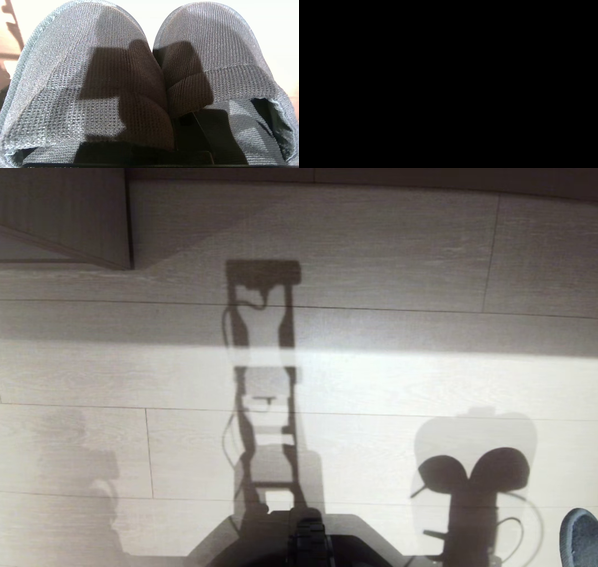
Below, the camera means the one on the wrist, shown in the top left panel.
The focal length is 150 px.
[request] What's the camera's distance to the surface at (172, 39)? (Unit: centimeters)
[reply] 11.8 centimeters
